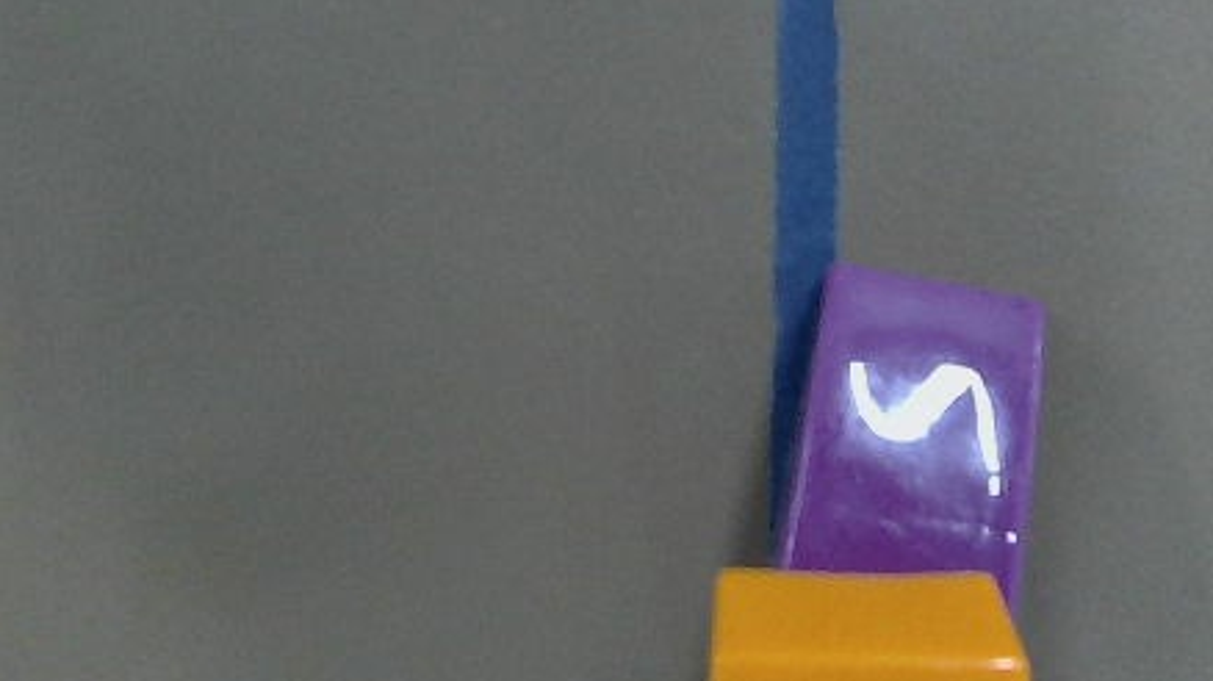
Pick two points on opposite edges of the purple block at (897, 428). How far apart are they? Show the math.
Real span ≈ 3.1 cm
Endpoints: (805, 414), (1035, 449)
Apparent span = √((1035 - 805)² + (449 - 414)²) = 233 px
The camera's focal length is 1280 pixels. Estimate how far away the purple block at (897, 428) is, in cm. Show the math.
Distance = focal length · real span / apparent span = 1280 · 3.1 / 233 = 17.0 cm
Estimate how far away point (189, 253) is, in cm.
20.4
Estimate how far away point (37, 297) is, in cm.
20.4
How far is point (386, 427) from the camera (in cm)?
20.2
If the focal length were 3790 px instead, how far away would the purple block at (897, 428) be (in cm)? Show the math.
Distance = focal length · real span / apparent span = 3790 · 3.1 / 233 = 50.4 cm
